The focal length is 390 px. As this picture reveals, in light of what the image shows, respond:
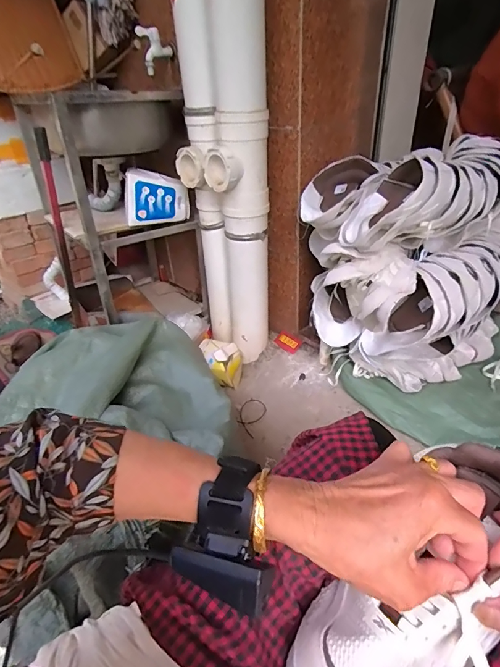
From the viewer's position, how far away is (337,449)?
0.37m

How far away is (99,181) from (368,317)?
1.05 metres

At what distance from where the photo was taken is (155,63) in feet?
3.49

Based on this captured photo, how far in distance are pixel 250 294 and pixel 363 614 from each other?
83.5 cm

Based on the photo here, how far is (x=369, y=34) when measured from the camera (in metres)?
0.87

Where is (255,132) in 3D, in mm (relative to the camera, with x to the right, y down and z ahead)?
(12, -447, 857)

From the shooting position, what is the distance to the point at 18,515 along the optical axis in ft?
0.77

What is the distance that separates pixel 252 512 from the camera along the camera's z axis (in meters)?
0.24

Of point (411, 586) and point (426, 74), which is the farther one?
point (426, 74)

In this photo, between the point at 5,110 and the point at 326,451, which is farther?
the point at 5,110

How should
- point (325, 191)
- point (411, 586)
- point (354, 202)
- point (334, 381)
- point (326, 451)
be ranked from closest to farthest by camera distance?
point (411, 586)
point (326, 451)
point (354, 202)
point (325, 191)
point (334, 381)

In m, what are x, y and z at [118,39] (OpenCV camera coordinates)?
(-0.390, -0.874, 1.144)

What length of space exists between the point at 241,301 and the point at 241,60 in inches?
21.57

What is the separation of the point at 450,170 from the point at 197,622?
80.8 centimetres

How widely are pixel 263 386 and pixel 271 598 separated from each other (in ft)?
2.46

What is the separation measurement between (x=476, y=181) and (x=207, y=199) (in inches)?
23.57

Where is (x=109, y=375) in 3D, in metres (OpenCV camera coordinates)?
(-0.269, 0.081, 0.739)

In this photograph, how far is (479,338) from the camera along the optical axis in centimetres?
92.1

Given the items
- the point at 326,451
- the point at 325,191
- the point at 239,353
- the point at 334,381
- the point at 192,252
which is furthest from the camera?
the point at 192,252

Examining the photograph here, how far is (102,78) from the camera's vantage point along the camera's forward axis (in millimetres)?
1203

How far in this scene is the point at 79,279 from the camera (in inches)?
61.85

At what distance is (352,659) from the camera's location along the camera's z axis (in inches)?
10.50

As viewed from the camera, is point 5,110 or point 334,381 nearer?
point 334,381
